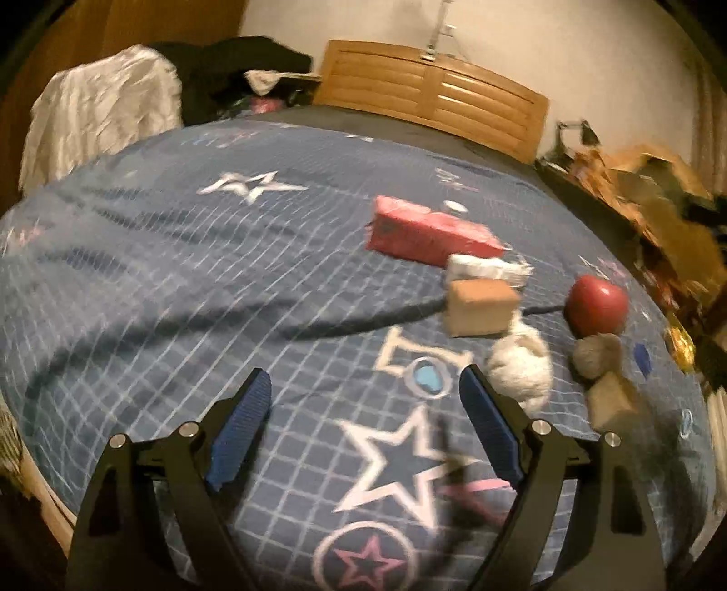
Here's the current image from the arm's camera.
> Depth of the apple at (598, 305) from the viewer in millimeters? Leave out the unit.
202
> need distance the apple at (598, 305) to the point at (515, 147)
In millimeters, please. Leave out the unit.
1716
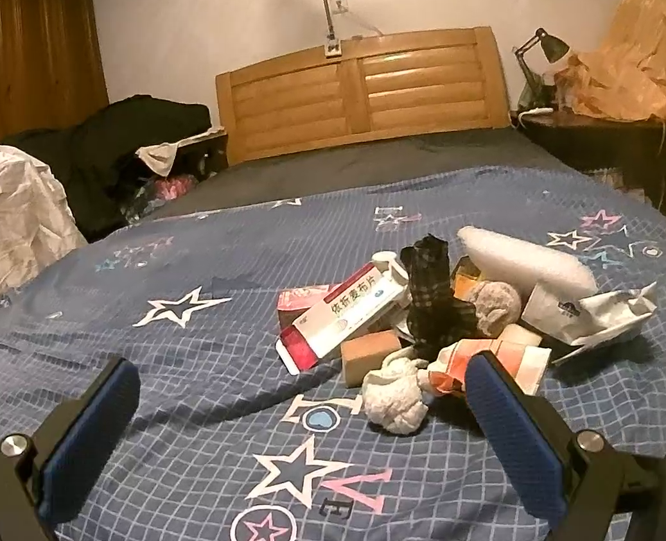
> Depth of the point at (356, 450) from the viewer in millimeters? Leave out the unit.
257
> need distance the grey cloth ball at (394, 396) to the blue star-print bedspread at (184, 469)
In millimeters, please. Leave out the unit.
164
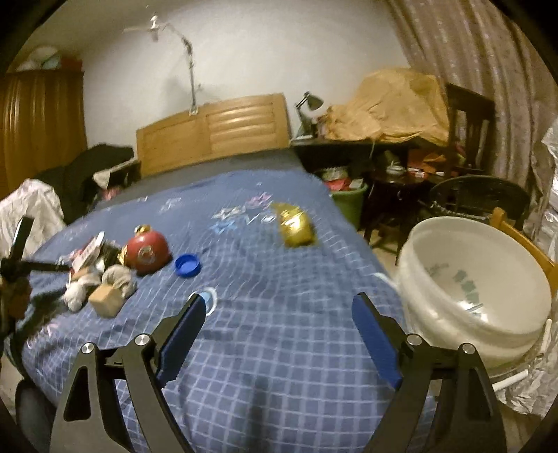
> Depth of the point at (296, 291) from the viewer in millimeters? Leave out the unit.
214
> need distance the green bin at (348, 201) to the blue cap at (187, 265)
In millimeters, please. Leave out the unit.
1141
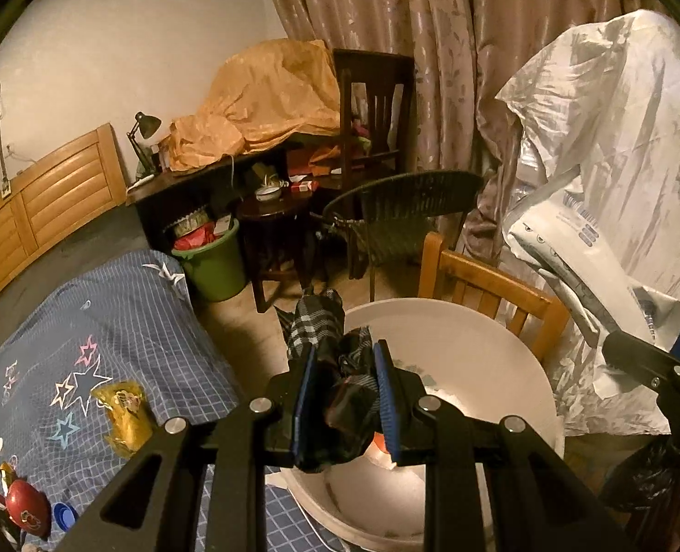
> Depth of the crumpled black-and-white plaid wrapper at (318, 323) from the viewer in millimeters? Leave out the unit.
154
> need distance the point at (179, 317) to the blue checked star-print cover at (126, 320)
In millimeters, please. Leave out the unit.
103
